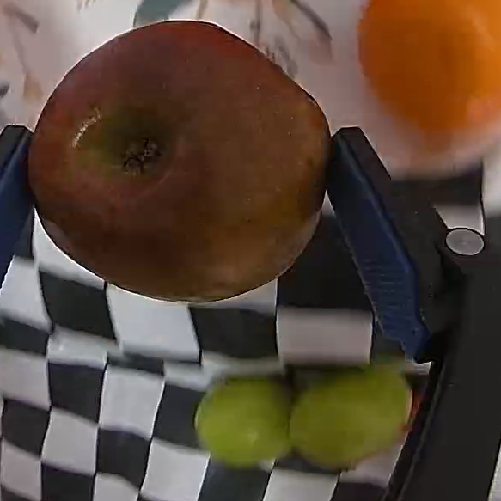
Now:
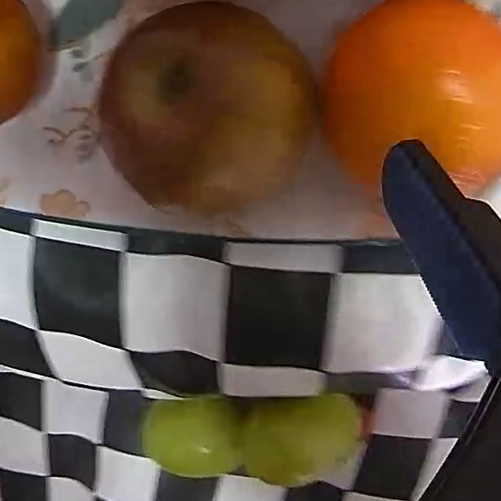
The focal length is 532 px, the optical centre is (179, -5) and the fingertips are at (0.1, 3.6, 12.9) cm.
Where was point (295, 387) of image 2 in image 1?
[349, 351]
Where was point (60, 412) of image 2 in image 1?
[117, 405]
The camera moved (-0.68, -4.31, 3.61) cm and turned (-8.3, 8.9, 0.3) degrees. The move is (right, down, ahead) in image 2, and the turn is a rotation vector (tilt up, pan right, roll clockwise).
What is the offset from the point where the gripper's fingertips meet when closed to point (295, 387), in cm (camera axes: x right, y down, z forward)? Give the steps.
In image 1: (349, 351)
Lens distortion: too large to triangulate
Depth by eye ≈ 17.7 cm
Right of the camera ≈ 4.9 cm
Down from the camera ≈ 16.8 cm
From the fingertips = (right, down, depth) - fingertips = (4.9, 16.8, 17.7) - (0.1, 3.6, 12.9) = (4.8, 13.2, 4.8) cm
Would the fingertips close on that exact spot? no
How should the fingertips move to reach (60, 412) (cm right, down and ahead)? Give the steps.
In image 1: (117, 405)
Lens distortion: too large to triangulate
Depth by eye ≈ 25.0 cm
Right of the camera ≈ -7.4 cm
Down from the camera ≈ 26.1 cm
From the fingertips = (right, down, depth) - fingertips = (-7.4, 26.1, 25.0) - (0.1, 3.6, 12.9) = (-7.5, 22.5, 12.1) cm
Would the fingertips close on that exact spot? no
